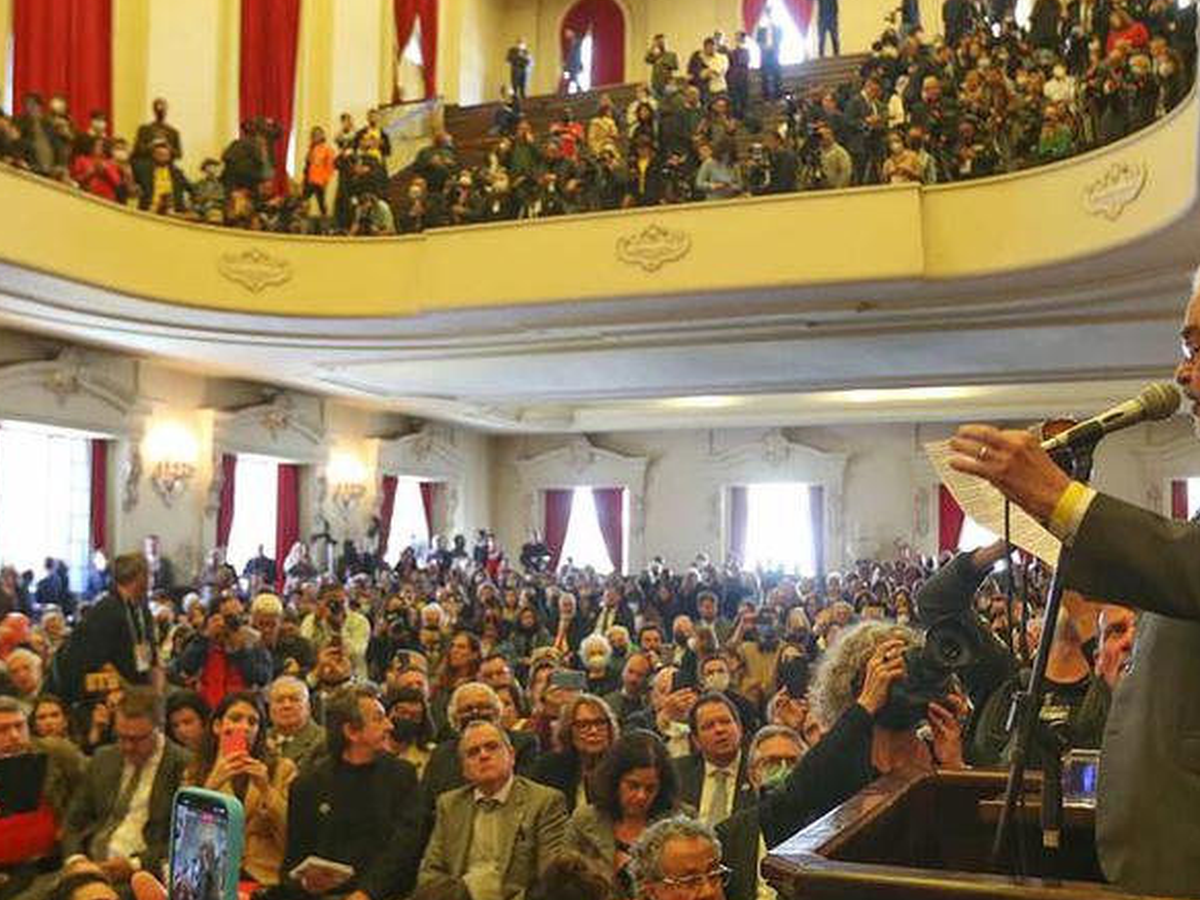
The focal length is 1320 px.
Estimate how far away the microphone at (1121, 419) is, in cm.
139.2
